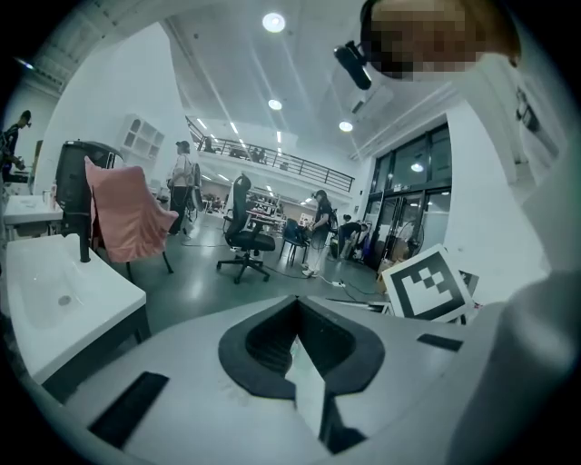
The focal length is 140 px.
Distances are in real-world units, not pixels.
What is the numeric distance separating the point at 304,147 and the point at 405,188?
14.713ft

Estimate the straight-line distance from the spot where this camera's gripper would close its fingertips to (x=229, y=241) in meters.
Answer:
1.502

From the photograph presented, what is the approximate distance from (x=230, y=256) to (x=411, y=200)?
4518 millimetres

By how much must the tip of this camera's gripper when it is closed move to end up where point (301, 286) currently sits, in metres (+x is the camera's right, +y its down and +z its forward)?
(0.091, 0.688, 1.610)

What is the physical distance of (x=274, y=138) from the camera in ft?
18.187

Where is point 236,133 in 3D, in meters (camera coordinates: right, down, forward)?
(-2.732, -4.598, 5.402)

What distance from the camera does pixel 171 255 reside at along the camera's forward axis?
1.325m

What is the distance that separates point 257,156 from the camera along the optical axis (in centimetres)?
563.8

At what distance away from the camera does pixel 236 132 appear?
5.372m

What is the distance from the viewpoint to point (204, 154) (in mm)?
5017

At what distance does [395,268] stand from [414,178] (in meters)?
4.698

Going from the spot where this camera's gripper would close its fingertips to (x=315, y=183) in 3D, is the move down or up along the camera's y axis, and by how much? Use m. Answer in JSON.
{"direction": "up", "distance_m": 2.033}

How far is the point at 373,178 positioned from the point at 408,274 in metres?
6.099

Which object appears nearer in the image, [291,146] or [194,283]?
[194,283]

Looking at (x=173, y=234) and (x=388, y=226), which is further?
(x=388, y=226)

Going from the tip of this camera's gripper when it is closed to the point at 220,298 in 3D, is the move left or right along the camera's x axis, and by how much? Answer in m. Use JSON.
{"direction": "left", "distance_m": 0.646}

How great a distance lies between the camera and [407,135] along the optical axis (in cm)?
304.0

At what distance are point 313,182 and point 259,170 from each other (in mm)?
2371

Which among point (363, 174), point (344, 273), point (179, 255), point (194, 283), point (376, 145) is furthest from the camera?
point (363, 174)

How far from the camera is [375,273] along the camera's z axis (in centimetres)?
339.9

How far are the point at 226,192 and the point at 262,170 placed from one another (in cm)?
193.9

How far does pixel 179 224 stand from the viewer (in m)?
2.124

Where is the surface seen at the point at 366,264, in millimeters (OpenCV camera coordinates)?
(2375, 1144, 4156)

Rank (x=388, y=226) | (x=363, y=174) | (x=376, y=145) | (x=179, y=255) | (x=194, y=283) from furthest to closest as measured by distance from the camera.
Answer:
1. (x=363, y=174)
2. (x=376, y=145)
3. (x=388, y=226)
4. (x=179, y=255)
5. (x=194, y=283)

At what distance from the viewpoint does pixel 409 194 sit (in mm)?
3110

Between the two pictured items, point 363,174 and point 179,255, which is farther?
point 363,174

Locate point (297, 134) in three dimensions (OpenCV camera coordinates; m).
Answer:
(0.133, -4.296, 5.444)
